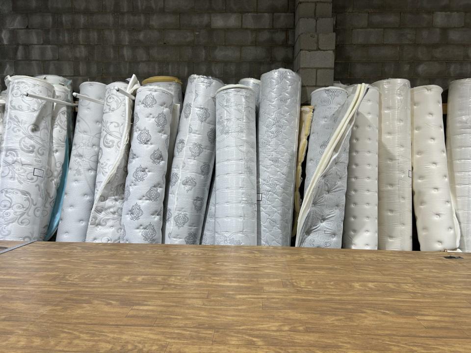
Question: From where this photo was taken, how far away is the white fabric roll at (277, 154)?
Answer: 4.31 m.

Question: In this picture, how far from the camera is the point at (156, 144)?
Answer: 4.25 m.

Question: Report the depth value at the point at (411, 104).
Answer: 4.65 m.

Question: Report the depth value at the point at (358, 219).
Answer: 4.33 m.

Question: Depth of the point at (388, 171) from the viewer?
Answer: 4.50 m.

